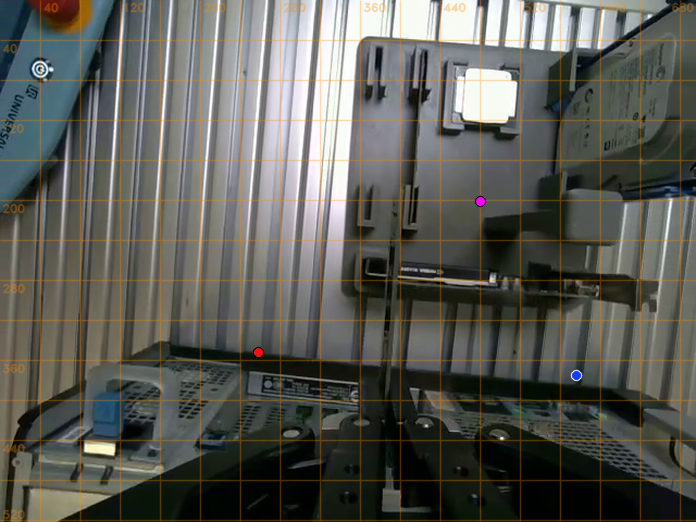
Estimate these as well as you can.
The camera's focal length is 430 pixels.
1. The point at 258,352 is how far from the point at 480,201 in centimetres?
22.7 centimeters
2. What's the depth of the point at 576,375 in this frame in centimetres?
37.5 centimeters
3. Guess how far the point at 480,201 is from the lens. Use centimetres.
35.8 centimeters
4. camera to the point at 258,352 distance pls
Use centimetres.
36.6 centimeters
